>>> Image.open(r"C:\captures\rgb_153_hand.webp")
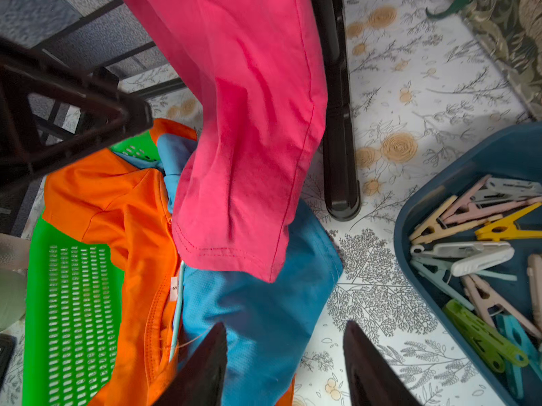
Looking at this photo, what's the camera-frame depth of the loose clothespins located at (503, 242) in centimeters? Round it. That's 20 centimetres.
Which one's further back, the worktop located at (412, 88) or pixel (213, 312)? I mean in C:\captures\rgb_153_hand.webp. I think the worktop located at (412, 88).
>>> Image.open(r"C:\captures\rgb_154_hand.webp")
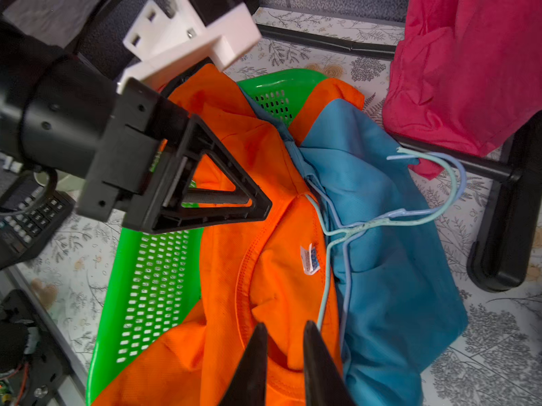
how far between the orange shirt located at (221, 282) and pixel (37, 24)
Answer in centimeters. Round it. roughly 61 centimetres
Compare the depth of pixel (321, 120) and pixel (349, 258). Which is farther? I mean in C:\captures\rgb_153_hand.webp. Pixel (349, 258) is the more distant one.
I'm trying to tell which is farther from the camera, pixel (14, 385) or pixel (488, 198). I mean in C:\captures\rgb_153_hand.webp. Pixel (14, 385), I'd say.
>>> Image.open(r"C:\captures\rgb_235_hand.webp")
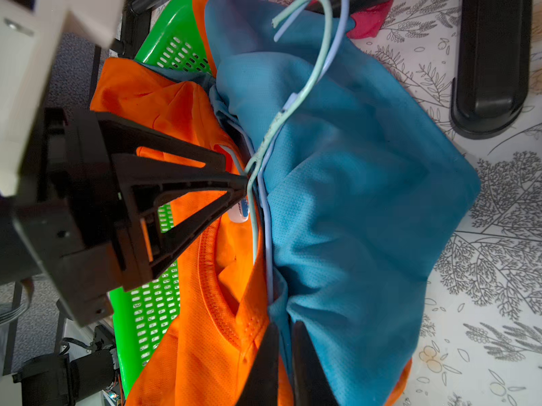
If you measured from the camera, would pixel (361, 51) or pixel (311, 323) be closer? Pretty sure it's pixel (311, 323).
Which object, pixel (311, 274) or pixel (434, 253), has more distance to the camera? Pixel (434, 253) is the more distant one.
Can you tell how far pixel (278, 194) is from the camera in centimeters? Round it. Its depth is about 13 centimetres.
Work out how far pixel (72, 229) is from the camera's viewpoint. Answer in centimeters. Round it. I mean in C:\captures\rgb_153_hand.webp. Roughly 35 centimetres.
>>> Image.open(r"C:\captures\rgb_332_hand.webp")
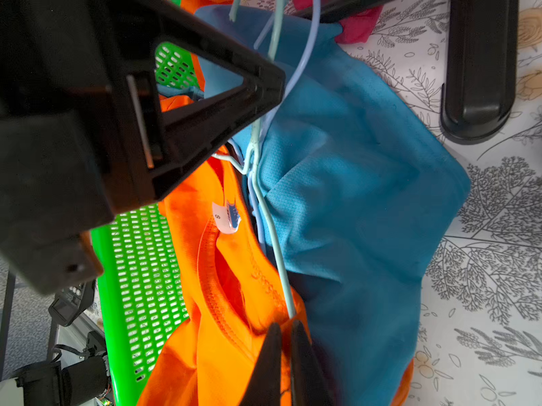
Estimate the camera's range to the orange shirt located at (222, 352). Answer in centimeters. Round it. 16 centimetres or so.
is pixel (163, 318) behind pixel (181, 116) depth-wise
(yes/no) Yes.
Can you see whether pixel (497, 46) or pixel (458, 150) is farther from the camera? Pixel (458, 150), it's more distant.
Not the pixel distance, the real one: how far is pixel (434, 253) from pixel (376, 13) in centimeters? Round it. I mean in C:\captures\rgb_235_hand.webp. Straight line: 21 centimetres.
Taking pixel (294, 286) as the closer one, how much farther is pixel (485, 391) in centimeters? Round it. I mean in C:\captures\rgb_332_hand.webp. Pixel (485, 391) is farther by 3 centimetres.
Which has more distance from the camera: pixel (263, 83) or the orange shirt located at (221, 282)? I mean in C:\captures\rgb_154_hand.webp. Pixel (263, 83) is farther.
